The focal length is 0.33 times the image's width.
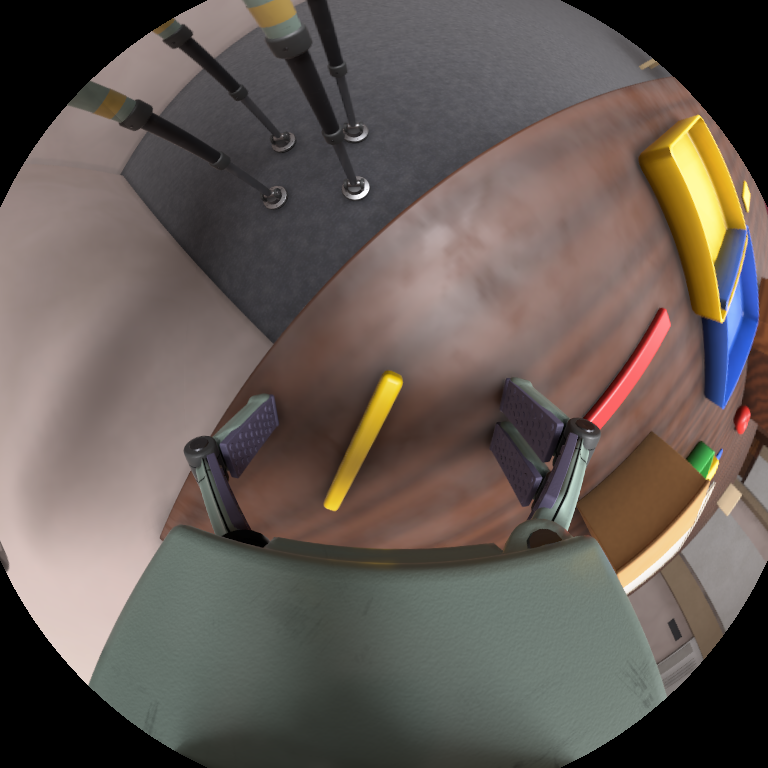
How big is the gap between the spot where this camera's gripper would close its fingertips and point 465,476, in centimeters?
6.7

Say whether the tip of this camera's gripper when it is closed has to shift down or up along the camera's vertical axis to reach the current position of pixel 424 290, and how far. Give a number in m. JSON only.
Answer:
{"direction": "up", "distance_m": 0.057}

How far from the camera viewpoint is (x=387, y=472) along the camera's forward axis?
145 millimetres

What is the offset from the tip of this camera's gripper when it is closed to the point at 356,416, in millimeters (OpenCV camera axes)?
(-16, 1, 1)

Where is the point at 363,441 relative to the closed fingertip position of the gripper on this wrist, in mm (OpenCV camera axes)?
(-12, 13, -5)

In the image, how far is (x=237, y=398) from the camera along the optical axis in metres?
0.13

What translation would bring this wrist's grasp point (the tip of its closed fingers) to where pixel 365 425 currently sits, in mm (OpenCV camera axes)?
(-11, 5, -8)

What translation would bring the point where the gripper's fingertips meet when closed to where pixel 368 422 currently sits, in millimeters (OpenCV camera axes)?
(-9, 3, -9)

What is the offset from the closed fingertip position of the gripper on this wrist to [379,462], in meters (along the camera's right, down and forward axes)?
(-0.004, 0.030, 0.013)

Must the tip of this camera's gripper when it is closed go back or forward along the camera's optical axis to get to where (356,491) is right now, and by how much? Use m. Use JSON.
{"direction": "forward", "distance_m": 0.023}

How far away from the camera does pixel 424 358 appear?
4.66 inches

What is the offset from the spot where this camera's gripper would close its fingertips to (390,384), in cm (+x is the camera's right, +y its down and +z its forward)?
(0.1, -1.5, -1.7)

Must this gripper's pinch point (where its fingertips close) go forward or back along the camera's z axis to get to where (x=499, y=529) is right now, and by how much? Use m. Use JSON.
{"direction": "forward", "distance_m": 0.040}

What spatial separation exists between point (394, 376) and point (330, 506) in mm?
94

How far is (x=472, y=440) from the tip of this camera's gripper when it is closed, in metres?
0.05

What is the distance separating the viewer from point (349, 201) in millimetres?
714

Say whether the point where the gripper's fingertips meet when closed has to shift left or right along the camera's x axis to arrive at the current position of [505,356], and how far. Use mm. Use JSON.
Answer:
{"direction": "right", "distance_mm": 59}

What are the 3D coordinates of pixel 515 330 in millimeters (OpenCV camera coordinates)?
(64, -26, 112)
